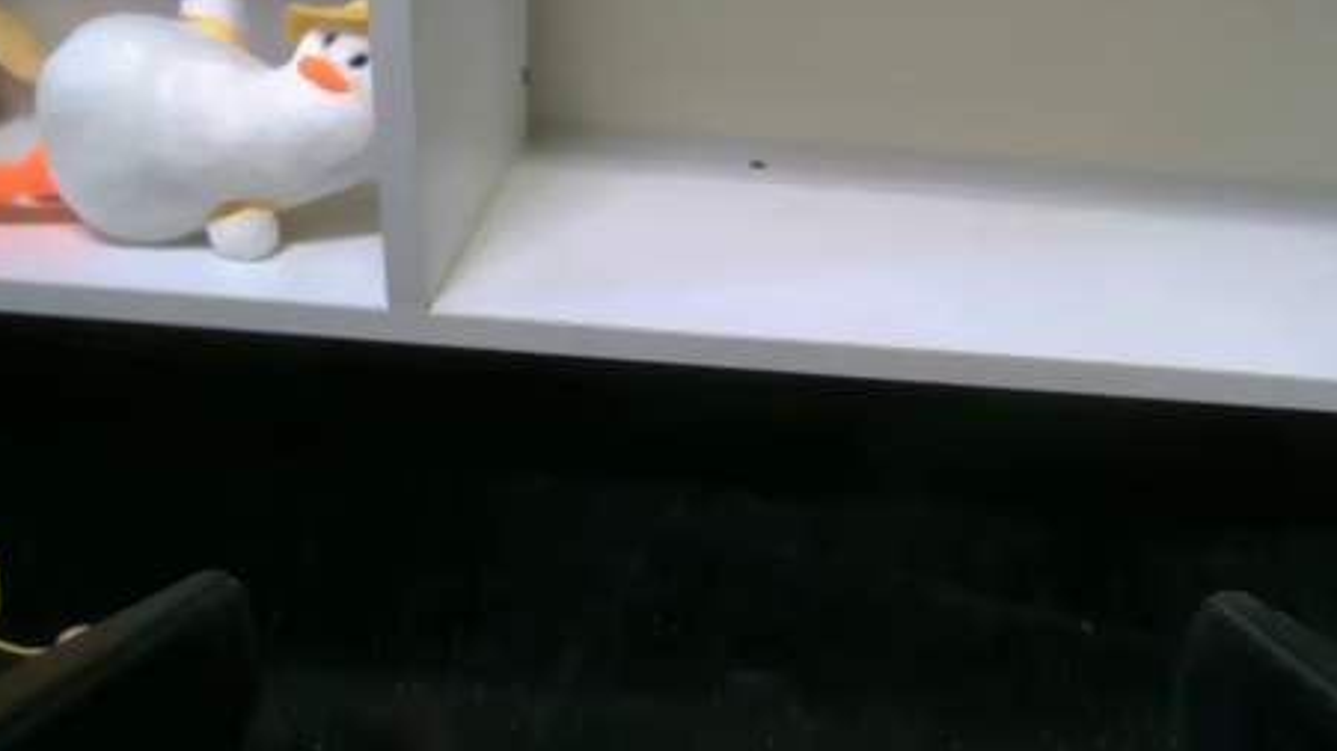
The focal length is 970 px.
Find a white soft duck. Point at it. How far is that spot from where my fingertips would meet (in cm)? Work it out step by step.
Where the fingertips would meet: pixel (730, 588), depth ≈ 9.8 cm
White soft duck: pixel (194, 138), depth ≈ 34.7 cm
Ahead = object depth - fingertip depth = 34.7 - 9.8 = 24.9 cm
Right of the fingertips ≈ -19.2 cm
Down from the fingertips ≈ -8.8 cm
Straight-line distance = sqrt(ahead^2 + right^2 + down^2) = sqrt(24.9^2 + (-19.2)^2 + (-8.8)^2) = 32.7 cm
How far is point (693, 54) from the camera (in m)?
0.50
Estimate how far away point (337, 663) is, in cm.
32.5
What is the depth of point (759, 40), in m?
0.49
